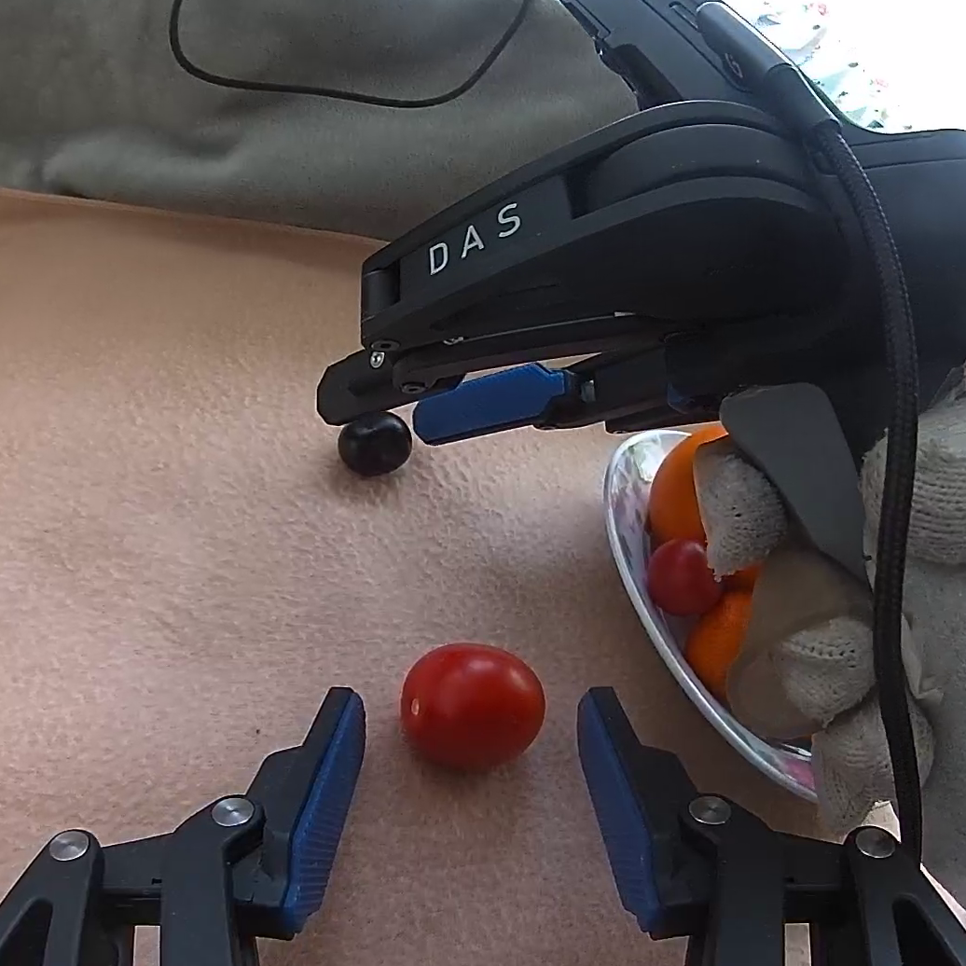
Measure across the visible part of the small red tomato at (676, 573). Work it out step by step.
True size ≈ 2.6 cm
Opposite edges: (662, 544), (698, 617)
Size in pixels = √((698 - 662)² + (617 - 544)²) = 81 px
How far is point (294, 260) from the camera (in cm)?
25.3
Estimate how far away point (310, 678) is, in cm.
13.5
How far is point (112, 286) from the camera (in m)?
0.192
